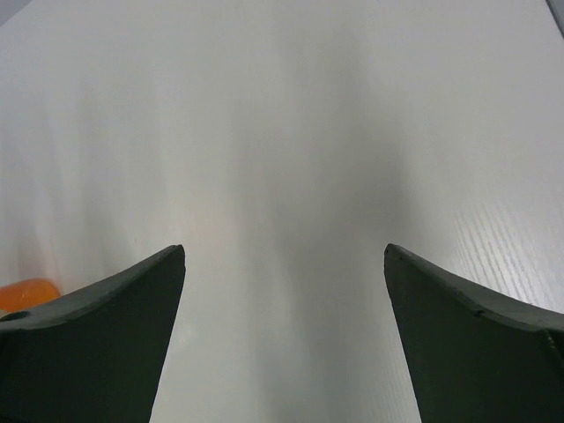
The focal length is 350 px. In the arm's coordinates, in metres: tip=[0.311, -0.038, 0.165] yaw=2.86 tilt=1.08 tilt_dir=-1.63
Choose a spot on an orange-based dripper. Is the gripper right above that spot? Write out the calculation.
Orange-based dripper: at (30, 293)
Where the gripper would land: (352, 252)
Gap right in the picture: about -0.367 m
Gap up in the picture: about -0.044 m
Picture right, in the arm's axes = (cos(yaw), sin(yaw)) = (cos(2.86), sin(2.86)) = (-0.961, 0.278)
Picture up, in the arm's axes = (-sin(yaw), cos(yaw)) = (-0.278, -0.961)
Move = gap right * picture right + gap up * picture up = -0.367 * (-0.961, 0.278) + (-0.044) * (-0.278, -0.961) = (0.365, -0.060) m
Goal = tip + move = (0.311, -0.038) + (0.365, -0.060) = (0.676, -0.098) m
Distance to move = sqrt(0.365^2 + (-0.060)^2) = 0.370 m
Lined up (within 0.02 m)? 0.370 >= 0.02, so no
